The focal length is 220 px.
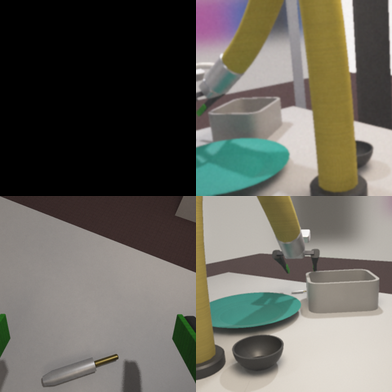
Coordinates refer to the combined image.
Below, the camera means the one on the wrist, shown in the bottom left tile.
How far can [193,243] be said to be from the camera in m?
1.079

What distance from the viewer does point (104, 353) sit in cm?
16.4

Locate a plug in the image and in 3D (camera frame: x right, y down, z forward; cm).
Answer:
[75,370], at (-1.6, 5.3, 14.8)

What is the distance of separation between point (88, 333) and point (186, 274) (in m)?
0.103

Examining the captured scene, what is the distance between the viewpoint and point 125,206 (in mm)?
1182

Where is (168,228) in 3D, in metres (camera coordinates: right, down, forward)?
(0.355, -0.331, 1.117)

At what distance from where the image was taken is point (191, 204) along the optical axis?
1.065 meters

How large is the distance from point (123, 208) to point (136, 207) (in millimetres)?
72

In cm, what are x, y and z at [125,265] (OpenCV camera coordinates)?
(2.5, -2.6, 20.0)

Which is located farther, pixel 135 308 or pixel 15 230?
pixel 15 230

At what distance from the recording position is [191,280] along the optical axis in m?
0.194

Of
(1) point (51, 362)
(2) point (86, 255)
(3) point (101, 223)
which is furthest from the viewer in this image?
(3) point (101, 223)

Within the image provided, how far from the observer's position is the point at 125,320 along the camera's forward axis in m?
0.176

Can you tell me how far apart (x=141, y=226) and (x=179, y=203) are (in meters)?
0.283

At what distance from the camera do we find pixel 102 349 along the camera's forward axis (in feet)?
0.541

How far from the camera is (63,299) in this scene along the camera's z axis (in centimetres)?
18.3

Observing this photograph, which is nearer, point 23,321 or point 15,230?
point 23,321

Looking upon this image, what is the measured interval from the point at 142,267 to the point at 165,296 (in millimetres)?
34
